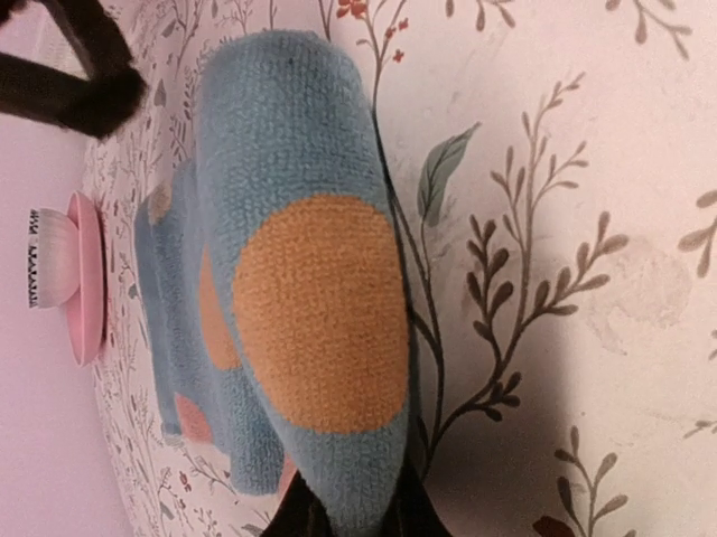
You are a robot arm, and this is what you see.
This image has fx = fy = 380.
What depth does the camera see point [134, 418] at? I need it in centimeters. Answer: 27.9 centimeters
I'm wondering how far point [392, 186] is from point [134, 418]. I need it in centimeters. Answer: 31.4 centimeters
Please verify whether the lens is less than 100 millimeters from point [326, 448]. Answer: yes
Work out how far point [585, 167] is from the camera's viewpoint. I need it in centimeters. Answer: 6.6 centimeters
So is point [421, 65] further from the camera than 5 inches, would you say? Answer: no
